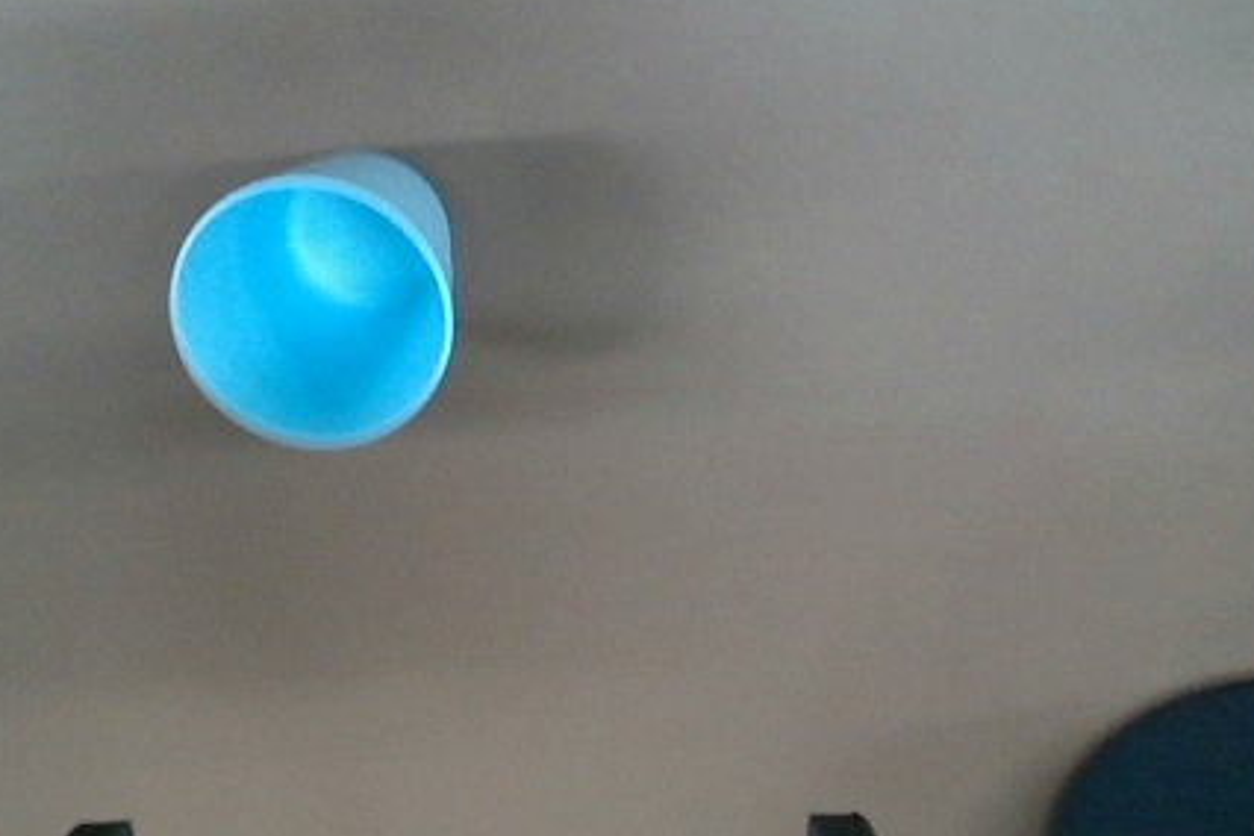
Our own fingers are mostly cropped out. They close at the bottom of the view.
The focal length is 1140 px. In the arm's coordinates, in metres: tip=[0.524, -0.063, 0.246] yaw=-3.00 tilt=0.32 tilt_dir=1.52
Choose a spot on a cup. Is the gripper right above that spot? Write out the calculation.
Cup: pixel (313, 281)
Spot straight below the gripper: (556, 290)
Offset right in the picture ~ -0.083 m
Offset up in the picture ~ 0.003 m
Picture right, in the arm's axes = (cos(yaw), sin(yaw)) = (cos(-3.00), sin(-3.00)) = (-0.990, -0.141)
Picture up, in the arm's axes = (-sin(yaw), cos(yaw)) = (0.141, -0.990)
Move = offset right * picture right + offset up * picture up = -0.083 * (-0.990, -0.141) + 0.003 * (0.141, -0.990) = (0.083, 0.009) m
New position = tip + move = (0.524, -0.063) + (0.083, 0.009) = (0.607, -0.054) m
Length of the move = sqrt(0.083**2 + 0.009**2) = 0.083 m
Lined up (within 0.02 m)? 0.083 >= 0.02, so no
